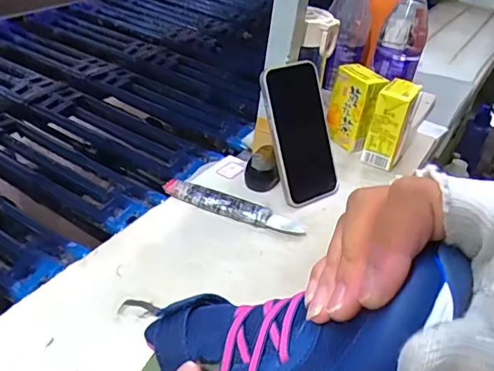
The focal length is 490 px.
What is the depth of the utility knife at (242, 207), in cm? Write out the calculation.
Edges: (164, 184), (305, 231)
Real span parallel to the image plane ≈ 16.6 cm
Span in pixels = √((305 - 164)² + (231 - 184)²) = 149 px
Distance = focal length · real span / span in pixels = 490 · 16.6 / 149 = 54.6 cm
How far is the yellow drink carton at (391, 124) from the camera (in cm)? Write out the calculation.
Edges: (404, 79), (376, 167)
Real span parallel to the image plane ≈ 12.4 cm
Span in pixels = √((404 - 376)² + (167 - 79)²) = 92 px
Distance = focal length · real span / span in pixels = 490 · 12.4 / 92 = 66.0 cm
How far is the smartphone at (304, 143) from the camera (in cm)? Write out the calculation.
Edges: (286, 64), (315, 201)
Real span parallel to the image plane ≈ 16.5 cm
Span in pixels = √((315 - 286)² + (201 - 64)²) = 140 px
Distance = focal length · real span / span in pixels = 490 · 16.5 / 140 = 57.8 cm
